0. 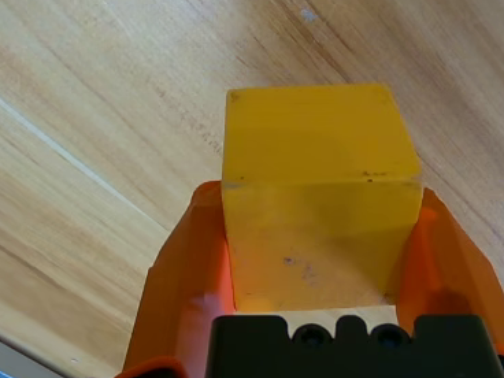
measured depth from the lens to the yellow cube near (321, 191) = 111 millimetres
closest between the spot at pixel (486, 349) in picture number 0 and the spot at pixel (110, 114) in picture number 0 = the spot at pixel (486, 349) in picture number 0
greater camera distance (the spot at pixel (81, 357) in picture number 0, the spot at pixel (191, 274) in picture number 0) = the spot at pixel (81, 357) in picture number 0
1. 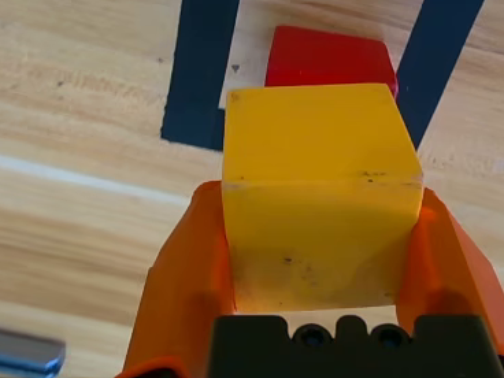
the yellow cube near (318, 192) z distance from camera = 111 millimetres
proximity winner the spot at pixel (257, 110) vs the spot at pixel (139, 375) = the spot at pixel (139, 375)
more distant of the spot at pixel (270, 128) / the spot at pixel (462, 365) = the spot at pixel (270, 128)
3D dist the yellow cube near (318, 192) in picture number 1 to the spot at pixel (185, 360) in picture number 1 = 42 millimetres
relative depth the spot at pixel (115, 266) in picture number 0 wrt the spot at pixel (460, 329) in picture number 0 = 157 millimetres
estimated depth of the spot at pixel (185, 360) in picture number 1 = 92 millimetres
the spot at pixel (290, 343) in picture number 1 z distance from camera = 78 millimetres
